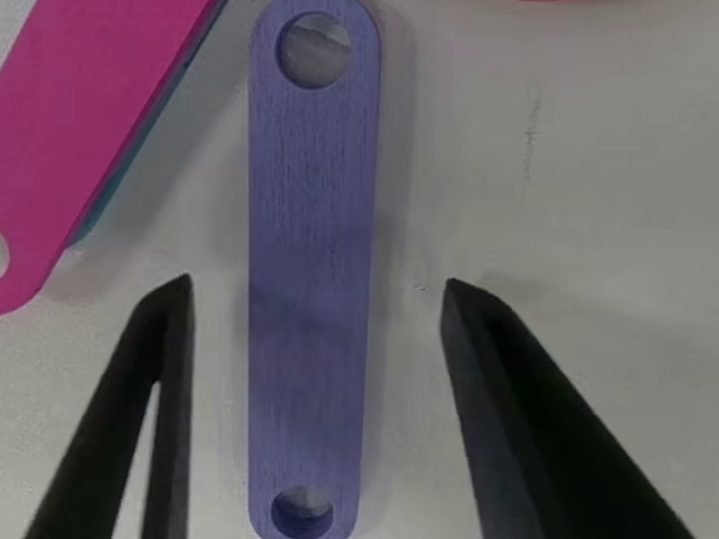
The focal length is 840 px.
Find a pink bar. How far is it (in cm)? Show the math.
Pixel: (106, 68)
Opposite edges: (22, 27), (160, 109)
Span in the image = sqrt((160 - 22)^2 + (109 - 27)^2) = 161 px
Real span: about 2.2 cm
Distance from the camera = focal length * real span / span in the image = 840 * 2.2 / 161 = 11.5 cm
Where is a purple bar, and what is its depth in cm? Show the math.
Pixel: (310, 264)
Opposite edges: (249, 268), (373, 271)
Span in the image = sqrt((373 - 249)^2 + (271 - 268)^2) = 124 px
Real span: about 1.9 cm
Distance from the camera = focal length * real span / span in the image = 840 * 1.9 / 124 = 12.9 cm
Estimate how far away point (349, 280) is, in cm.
12.7
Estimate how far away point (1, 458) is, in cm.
14.9
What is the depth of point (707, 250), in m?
0.12
